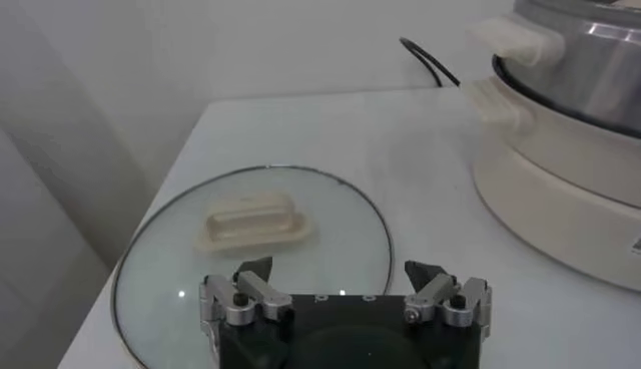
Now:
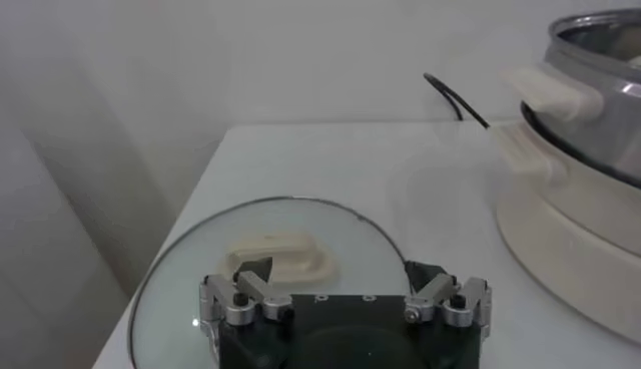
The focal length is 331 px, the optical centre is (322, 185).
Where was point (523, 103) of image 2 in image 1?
[494, 58]
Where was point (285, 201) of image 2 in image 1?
[265, 170]
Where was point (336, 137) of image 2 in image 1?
[314, 108]
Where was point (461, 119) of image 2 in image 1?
[440, 86]
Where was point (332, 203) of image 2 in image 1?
[311, 169]
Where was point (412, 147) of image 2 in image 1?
[390, 114]
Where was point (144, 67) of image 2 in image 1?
[112, 42]
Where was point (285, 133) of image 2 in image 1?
[264, 106]
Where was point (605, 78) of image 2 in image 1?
[570, 21]
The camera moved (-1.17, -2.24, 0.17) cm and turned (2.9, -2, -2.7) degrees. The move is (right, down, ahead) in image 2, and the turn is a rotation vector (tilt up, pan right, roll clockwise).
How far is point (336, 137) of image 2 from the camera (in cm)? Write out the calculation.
Same point in image 1: (314, 108)
Lens distortion: small
Without the rotation = (314, 108) rotated by (-2.9, 2, 2.7) degrees = (329, 125)
Parallax in y = 125 − 137 = -12 px
Pixels from centre = 125 − 185 = -60 px
Depth = (focal length × move down − pixels from centre × move ahead) / parallax = (331 × (-2.24) − (-60) × 0.17) / (-12) = (-741.44 − (-10.2)) / (-12) = -731.24 / (-12) = 60.9 cm
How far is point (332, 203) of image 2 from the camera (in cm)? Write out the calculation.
Same point in image 1: (311, 169)
Lens distortion: small
Without the rotation = (311, 169) rotated by (-2.9, 2, 2.7) degrees = (323, 186)
Parallax in y = 186 − 203 = -17 px
Pixels from centre = 186 − 185 = 1 px
Depth = (focal length × move down − pixels from centre × move ahead) / parallax = (331 × (-2.24) − 1 × 0.17) / (-17) = (-741.44 − 0.17) / (-17) = -741.61 / (-17) = 43.6 cm
